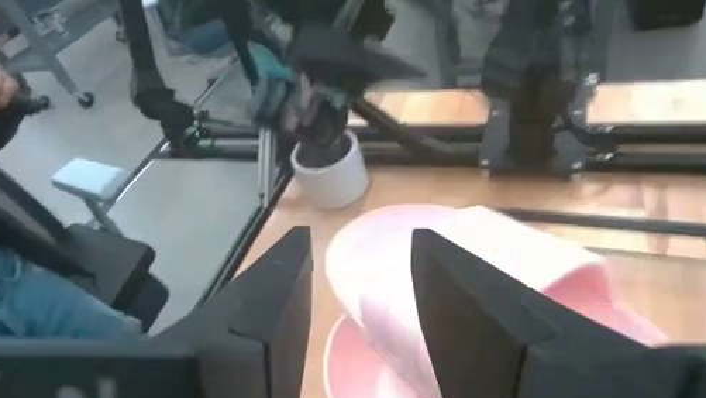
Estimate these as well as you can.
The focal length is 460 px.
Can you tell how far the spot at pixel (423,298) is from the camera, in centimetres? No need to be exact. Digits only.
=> 10
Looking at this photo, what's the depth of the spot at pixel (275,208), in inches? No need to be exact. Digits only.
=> 28
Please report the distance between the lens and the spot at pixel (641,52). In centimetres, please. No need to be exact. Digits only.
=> 222
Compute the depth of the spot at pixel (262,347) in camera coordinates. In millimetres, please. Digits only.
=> 61
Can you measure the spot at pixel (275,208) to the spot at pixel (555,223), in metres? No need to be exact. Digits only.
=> 0.39
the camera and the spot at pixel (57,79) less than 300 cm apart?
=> no
